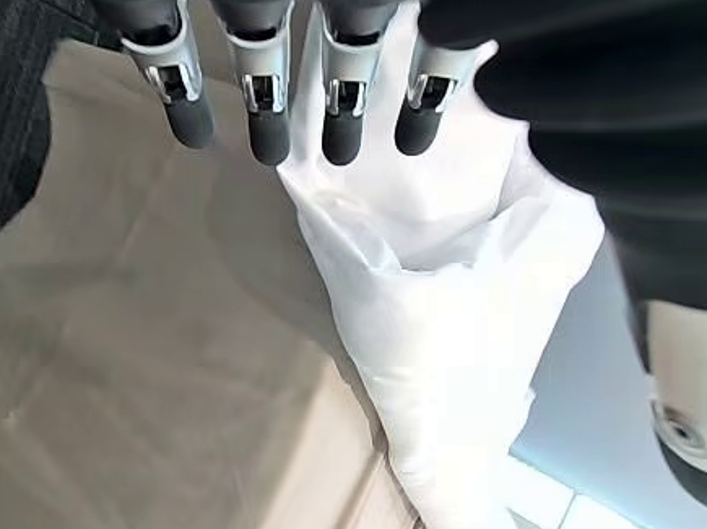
- Give me the depth of the spot at x=332, y=495.
A) 39.9 centimeters B) 14.9 centimeters C) 24.4 centimeters D) 9.1 centimeters
- A) 39.9 centimeters
- How far is the spot at x=537, y=510 away from the spot at x=332, y=495?
A) 147.2 centimeters B) 71.0 centimeters
- A) 147.2 centimeters
- What's the camera depth reading for the spot at x=90, y=382?
A) 39.0 centimeters B) 70.9 centimeters C) 21.5 centimeters
- A) 39.0 centimeters
- Does the spot at x=143, y=404 appear closer to the camera than the spot at x=537, y=510 in this picture?
A) Yes B) No
- A) Yes
- Which has the larger depth value, the spot at x=392, y=163 or the spot at x=166, y=189?
A) the spot at x=392, y=163 B) the spot at x=166, y=189
- B) the spot at x=166, y=189
- How far apart are the spot at x=143, y=404 and the spot at x=595, y=96 in real space, point to point?
A) 13.6 centimeters B) 38.2 centimeters C) 19.1 centimeters D) 27.0 centimeters
- B) 38.2 centimeters
- How far from the camera would you say the spot at x=595, y=96 is?
A) 6.1 centimeters B) 1.7 centimeters C) 3.2 centimeters
- A) 6.1 centimeters
